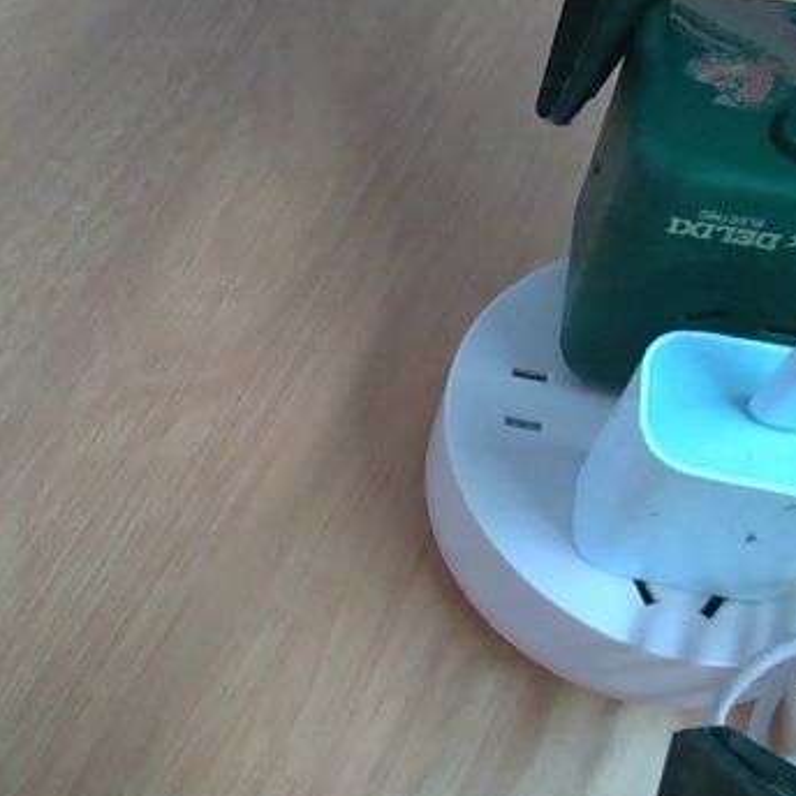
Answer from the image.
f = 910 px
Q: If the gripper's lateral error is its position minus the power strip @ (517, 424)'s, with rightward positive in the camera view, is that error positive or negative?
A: negative
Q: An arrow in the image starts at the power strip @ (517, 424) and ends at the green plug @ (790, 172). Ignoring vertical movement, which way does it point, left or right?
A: right
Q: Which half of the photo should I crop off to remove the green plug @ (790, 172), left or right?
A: right
